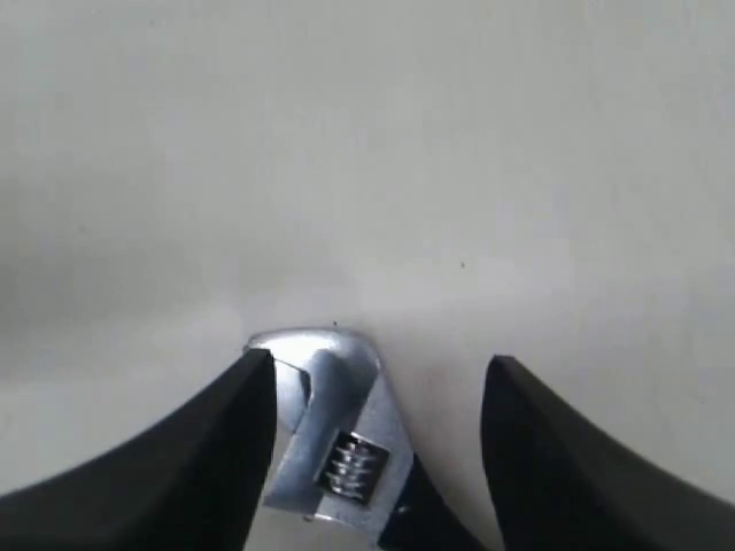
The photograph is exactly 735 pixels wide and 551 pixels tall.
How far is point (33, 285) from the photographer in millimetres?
176

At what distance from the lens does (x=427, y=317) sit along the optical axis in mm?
172

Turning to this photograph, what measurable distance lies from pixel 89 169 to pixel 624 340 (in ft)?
0.572

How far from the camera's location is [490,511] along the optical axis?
0.532ft

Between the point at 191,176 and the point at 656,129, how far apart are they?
149 millimetres

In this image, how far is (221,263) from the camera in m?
0.176

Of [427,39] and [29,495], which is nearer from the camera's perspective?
[29,495]

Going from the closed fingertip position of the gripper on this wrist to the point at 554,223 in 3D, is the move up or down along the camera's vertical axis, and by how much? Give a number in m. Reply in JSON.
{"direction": "up", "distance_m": 0.042}

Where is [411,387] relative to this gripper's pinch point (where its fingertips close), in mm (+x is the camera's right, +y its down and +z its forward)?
(12, 7, 48)

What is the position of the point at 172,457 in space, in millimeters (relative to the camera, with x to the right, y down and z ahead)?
(-25, 27, 73)

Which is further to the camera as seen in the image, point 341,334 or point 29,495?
point 341,334

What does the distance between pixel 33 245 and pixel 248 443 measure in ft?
0.399

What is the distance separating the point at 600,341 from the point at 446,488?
0.206ft

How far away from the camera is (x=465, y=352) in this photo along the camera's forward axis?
17.0 centimetres

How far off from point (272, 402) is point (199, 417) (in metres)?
0.031

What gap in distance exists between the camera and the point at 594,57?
187 mm

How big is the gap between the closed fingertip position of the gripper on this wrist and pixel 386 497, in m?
0.053

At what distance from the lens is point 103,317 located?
6.84 inches

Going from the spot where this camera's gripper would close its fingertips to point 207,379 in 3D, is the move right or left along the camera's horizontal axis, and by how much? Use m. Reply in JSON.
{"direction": "left", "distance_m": 0.049}

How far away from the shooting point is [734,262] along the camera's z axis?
17.4cm

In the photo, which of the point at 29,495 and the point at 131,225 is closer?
the point at 29,495

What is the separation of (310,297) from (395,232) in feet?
0.110

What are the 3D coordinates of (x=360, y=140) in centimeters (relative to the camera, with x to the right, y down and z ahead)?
(-0.2, -3.6, 18.3)

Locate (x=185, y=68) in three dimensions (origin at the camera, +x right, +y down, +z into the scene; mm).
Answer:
(-60, -60, 188)

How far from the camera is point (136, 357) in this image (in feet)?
0.562
